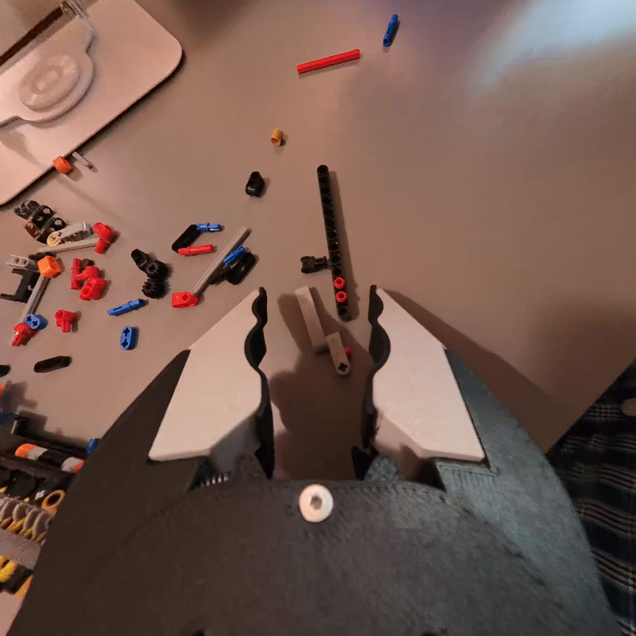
What's the depth of the spot at (445, 478) in this frame? Round it.
Answer:
6 cm
Depth to the tabletop @ (430, 206), please. Round it.
Answer:
16 cm
How far would I have to move to get from the spot at (145, 188) to the tabletop @ (430, 206) in a straight line? Round it.
Answer:
21 cm
